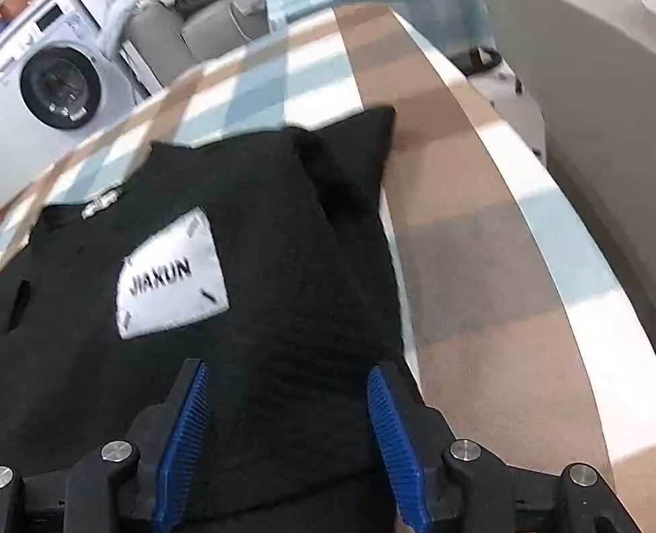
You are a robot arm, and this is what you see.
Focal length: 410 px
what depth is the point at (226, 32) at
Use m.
Approx. 1.541m
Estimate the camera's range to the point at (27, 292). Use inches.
Approx. 12.9in
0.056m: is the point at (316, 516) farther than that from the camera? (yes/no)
Yes
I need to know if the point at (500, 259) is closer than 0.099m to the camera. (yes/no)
No
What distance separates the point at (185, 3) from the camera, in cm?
Approx. 151.4cm
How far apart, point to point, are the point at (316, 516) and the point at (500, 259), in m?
Approx. 0.129m
